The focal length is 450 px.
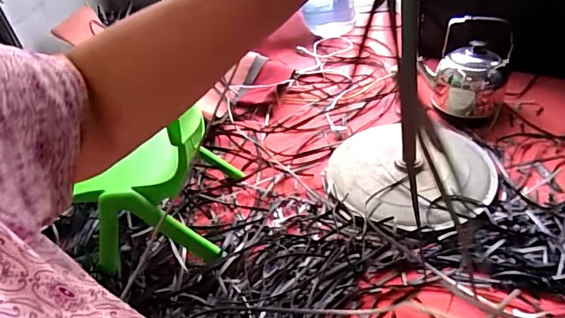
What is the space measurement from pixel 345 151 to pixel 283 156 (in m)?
0.190

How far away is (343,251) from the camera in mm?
1048

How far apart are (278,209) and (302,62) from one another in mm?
823

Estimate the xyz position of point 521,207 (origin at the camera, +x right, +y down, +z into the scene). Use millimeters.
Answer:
(582, 119, 1106)

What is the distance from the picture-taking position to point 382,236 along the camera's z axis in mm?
1060

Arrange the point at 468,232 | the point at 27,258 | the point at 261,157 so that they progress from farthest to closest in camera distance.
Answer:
the point at 261,157
the point at 468,232
the point at 27,258

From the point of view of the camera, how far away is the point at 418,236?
1.050 meters

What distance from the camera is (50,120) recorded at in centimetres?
29.8

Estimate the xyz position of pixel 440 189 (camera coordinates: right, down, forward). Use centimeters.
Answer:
(39.7, 7.7, 114.3)

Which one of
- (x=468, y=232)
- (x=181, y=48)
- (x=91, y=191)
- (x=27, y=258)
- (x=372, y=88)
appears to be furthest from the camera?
(x=372, y=88)

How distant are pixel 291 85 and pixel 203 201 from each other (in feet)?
2.006

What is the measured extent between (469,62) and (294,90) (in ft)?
1.975

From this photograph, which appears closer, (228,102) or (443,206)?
(443,206)

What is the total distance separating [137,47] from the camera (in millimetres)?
354

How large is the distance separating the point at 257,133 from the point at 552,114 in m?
0.923

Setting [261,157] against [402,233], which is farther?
[261,157]

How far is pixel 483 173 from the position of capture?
118.5cm

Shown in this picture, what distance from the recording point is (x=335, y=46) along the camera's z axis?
1957mm

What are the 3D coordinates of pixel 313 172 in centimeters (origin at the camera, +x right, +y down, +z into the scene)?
(8.9, 4.0, 132.1)

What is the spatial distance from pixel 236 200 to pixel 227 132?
12.80 inches

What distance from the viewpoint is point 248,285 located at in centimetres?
100.5

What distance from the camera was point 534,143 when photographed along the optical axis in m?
1.302

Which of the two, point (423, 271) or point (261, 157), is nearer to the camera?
point (423, 271)
